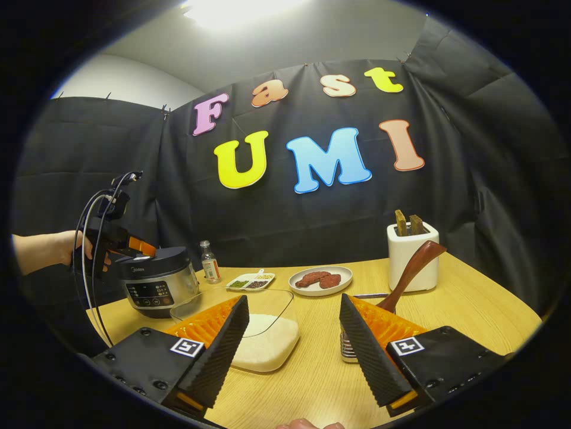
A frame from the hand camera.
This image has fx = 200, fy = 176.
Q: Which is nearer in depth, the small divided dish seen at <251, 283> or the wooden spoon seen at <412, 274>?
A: The nearer one is the wooden spoon.
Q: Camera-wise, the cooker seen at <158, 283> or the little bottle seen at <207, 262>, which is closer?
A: That would be the cooker.
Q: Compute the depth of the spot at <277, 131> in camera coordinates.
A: The camera is 82.9 centimeters from the spot at <277, 131>.
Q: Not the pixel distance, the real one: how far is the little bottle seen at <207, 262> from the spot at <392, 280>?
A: roughly 61.6 centimeters
